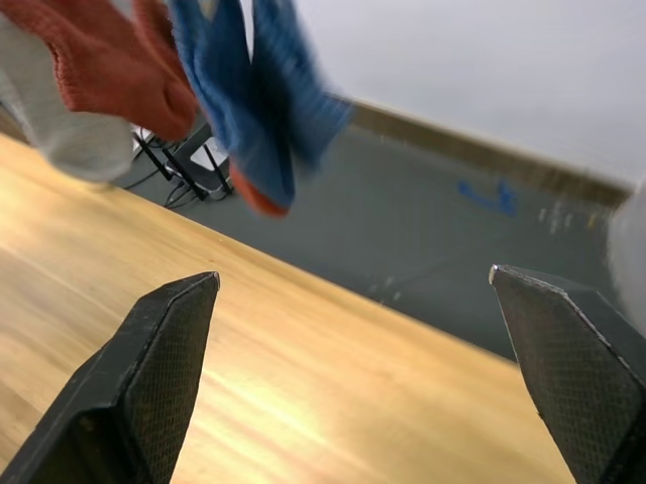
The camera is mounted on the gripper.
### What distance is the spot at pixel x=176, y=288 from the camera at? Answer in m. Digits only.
0.085

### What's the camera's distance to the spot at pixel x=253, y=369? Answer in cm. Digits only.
27.2

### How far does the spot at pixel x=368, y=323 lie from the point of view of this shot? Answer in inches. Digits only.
10.8

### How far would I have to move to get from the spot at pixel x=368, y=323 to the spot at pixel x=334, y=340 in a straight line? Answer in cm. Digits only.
2.7

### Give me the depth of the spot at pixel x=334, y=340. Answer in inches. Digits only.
10.7

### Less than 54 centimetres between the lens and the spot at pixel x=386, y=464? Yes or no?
Yes

